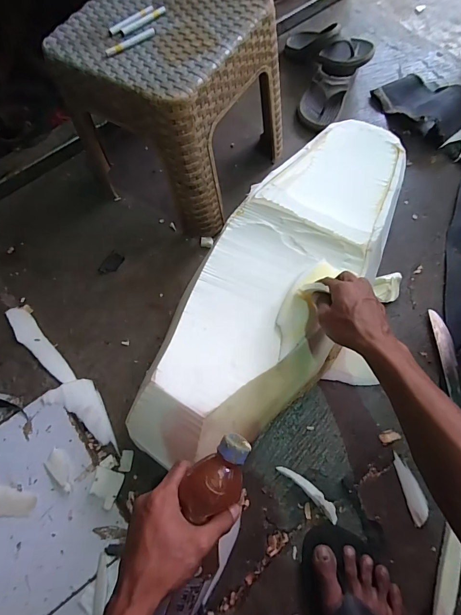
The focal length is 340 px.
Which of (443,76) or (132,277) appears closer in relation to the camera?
(132,277)

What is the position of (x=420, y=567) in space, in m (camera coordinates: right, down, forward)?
(0.271, 0.371, 0.478)

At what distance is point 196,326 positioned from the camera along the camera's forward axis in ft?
1.68

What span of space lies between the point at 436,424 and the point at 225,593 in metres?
0.41

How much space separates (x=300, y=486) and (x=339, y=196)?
49.1 centimetres

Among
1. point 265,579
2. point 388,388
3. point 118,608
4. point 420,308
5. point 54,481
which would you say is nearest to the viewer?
point 118,608

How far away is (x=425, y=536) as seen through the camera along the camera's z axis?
49.1cm

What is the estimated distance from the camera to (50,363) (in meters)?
0.63

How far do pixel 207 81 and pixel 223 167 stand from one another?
0.973 ft

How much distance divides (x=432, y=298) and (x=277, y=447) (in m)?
0.39

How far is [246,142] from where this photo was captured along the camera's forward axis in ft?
2.63

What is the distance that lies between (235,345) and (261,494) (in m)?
0.25

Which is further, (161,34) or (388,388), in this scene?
(161,34)

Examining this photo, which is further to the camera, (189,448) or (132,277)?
(132,277)

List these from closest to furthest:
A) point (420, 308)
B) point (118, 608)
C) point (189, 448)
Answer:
point (118, 608) → point (189, 448) → point (420, 308)

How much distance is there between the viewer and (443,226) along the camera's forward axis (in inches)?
26.47

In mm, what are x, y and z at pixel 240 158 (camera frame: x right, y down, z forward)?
(23, -344, 786)

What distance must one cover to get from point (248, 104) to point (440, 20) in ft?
2.66

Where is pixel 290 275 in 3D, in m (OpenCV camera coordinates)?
(0.098, -0.051, 0.551)

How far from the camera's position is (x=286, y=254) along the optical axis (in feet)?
1.87

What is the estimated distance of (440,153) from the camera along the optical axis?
0.74m

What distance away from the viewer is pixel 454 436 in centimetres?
31.2

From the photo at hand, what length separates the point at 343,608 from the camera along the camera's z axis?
0.44 m
